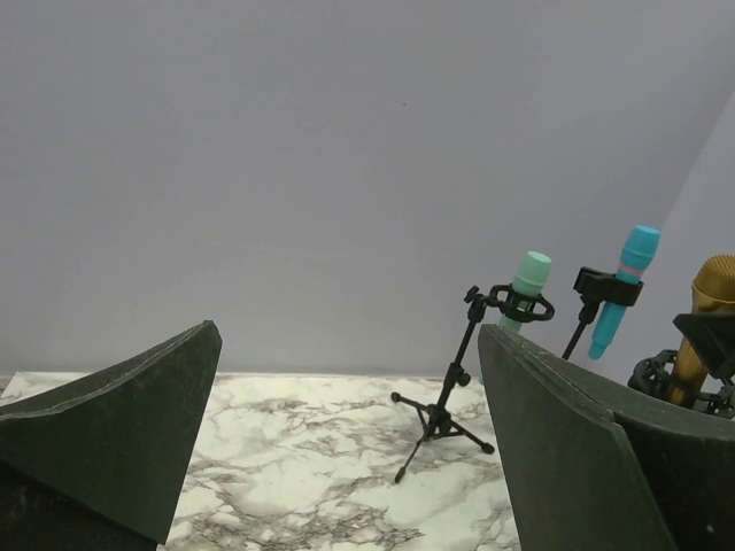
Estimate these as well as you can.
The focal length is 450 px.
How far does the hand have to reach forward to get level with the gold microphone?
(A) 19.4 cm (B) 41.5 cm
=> A
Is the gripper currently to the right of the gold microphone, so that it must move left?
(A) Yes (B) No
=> B
